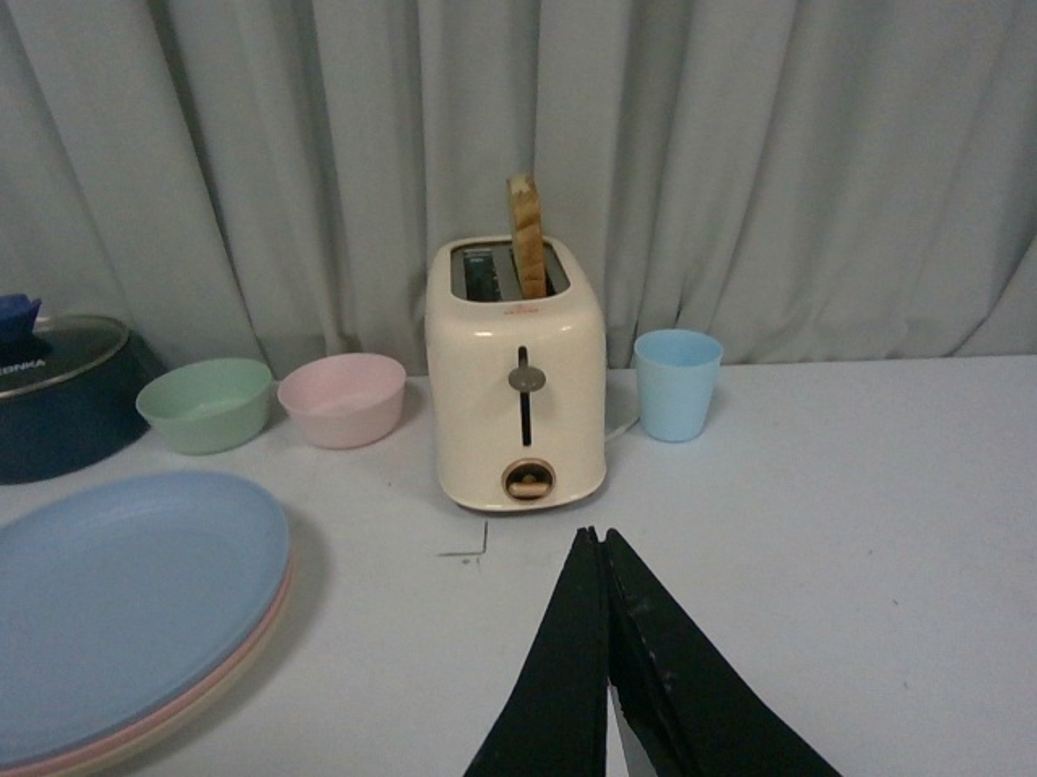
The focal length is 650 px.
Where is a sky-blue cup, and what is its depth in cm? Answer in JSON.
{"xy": [678, 384], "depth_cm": 52.4}
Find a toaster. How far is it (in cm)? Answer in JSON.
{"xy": [519, 374], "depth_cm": 41.1}
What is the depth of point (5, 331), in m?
0.51
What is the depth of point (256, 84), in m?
0.50
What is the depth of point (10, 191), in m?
0.54
